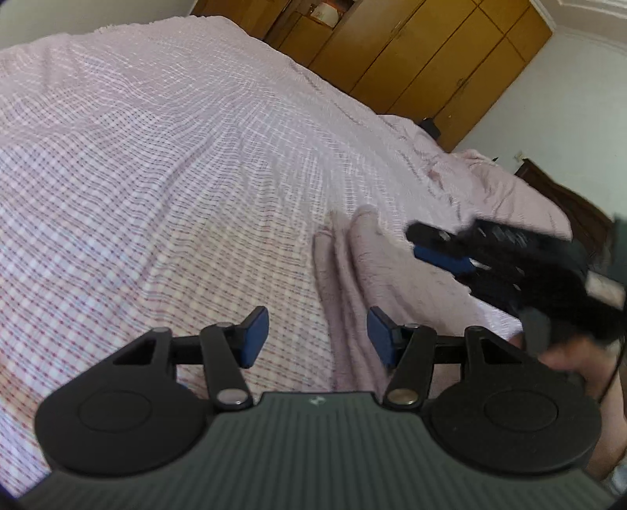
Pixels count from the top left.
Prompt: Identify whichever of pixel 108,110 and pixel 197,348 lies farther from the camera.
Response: pixel 108,110

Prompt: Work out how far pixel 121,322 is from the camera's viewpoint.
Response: 142 mm

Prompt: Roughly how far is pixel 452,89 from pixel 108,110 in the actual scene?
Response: 3203 mm

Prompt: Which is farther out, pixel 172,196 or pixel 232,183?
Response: pixel 232,183

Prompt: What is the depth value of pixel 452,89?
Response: 2538 mm

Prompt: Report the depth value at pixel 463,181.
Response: 1300 mm

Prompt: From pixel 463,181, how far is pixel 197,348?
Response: 1475 mm

